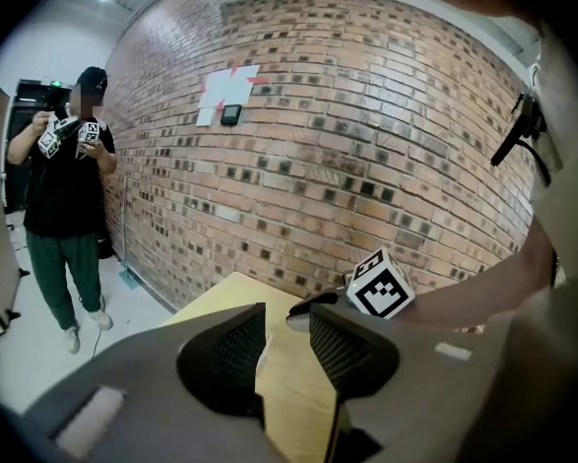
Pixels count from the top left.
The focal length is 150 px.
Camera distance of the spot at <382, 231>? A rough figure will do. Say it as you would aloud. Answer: Forty-nine centimetres.
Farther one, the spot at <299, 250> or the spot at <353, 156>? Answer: The spot at <299, 250>.
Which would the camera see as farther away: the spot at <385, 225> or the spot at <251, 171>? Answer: The spot at <251, 171>.
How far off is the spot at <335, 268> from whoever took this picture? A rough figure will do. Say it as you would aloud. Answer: Fifty-six centimetres.
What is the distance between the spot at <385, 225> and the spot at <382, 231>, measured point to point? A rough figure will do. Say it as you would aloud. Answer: Three centimetres.
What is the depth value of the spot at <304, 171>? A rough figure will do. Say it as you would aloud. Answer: Fifty-one centimetres.
